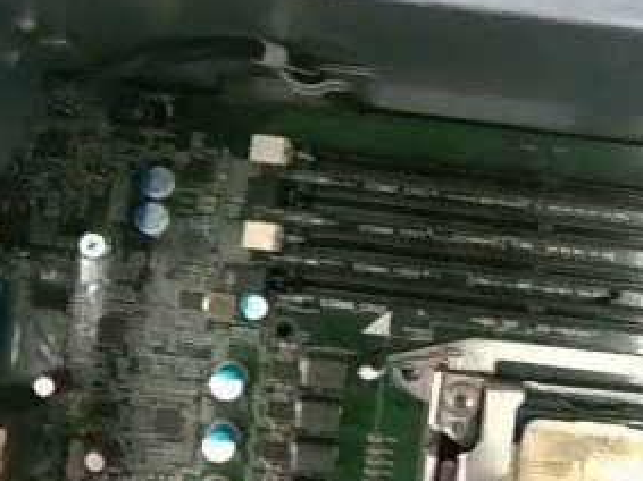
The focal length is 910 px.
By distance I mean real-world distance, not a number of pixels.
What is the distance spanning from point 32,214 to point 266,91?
0.067 metres

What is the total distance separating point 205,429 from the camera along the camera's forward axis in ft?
0.744

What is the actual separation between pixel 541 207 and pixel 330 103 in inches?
2.33

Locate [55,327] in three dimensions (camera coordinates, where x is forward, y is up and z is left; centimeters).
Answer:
(22.5, -2.2, 6.6)

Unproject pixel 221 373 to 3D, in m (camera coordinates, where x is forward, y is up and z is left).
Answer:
(0.219, -0.032, 0.024)

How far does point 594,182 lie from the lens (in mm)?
226

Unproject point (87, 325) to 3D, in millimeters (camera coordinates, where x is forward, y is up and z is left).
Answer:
(226, -21, 58)

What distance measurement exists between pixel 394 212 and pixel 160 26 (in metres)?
0.086

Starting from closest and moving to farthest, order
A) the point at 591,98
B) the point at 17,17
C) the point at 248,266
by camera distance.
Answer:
the point at 17,17 < the point at 591,98 < the point at 248,266

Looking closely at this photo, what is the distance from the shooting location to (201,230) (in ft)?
0.740

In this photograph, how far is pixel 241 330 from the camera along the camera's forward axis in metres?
0.227

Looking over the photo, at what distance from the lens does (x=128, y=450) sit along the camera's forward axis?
22.7cm

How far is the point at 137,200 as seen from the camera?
8.85 inches

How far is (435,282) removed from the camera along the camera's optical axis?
22.6 centimetres

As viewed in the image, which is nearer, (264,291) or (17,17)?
(17,17)

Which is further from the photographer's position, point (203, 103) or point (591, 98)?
point (203, 103)

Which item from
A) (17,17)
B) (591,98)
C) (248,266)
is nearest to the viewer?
(17,17)

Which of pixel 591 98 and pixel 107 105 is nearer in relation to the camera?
pixel 591 98

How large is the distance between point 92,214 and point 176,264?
0.024m

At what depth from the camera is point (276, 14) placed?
15.2 centimetres

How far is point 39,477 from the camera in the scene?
0.743 feet

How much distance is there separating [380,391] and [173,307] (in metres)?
0.055

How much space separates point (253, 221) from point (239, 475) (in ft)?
0.211
